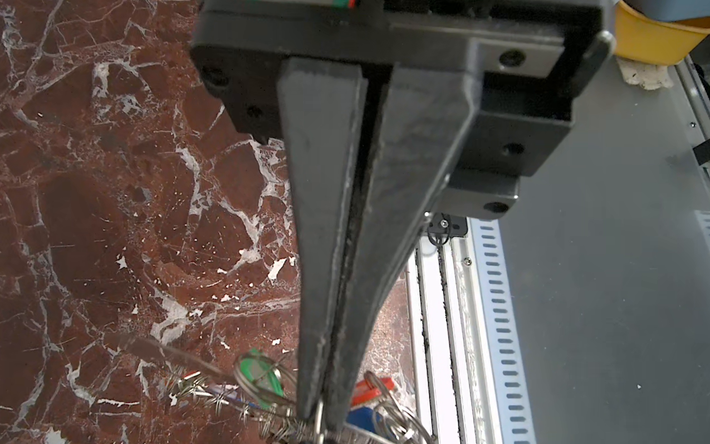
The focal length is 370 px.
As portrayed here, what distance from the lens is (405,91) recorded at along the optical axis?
8.7 cm

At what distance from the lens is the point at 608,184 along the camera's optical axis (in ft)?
1.93

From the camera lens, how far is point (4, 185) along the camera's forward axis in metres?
0.36

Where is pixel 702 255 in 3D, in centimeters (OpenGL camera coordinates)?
(48.7, -4.7, -57.9)

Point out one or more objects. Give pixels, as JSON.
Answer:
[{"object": "red key", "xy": [371, 393]}]

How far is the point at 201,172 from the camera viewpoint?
426 millimetres

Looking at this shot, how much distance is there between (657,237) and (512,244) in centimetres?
23.5

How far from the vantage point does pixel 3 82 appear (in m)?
0.40

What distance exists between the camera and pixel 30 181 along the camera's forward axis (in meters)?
0.37

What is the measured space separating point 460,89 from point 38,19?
59.3 centimetres

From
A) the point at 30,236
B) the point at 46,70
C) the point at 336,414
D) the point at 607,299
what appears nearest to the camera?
the point at 336,414

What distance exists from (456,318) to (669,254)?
0.34 m

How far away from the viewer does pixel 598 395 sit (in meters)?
0.45

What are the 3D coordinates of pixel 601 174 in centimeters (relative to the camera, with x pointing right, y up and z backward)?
(35.5, 6.2, -59.1)

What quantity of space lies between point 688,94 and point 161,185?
0.87 metres

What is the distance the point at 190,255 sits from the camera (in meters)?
0.39

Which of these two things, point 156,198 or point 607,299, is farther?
point 607,299

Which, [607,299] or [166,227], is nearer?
[166,227]
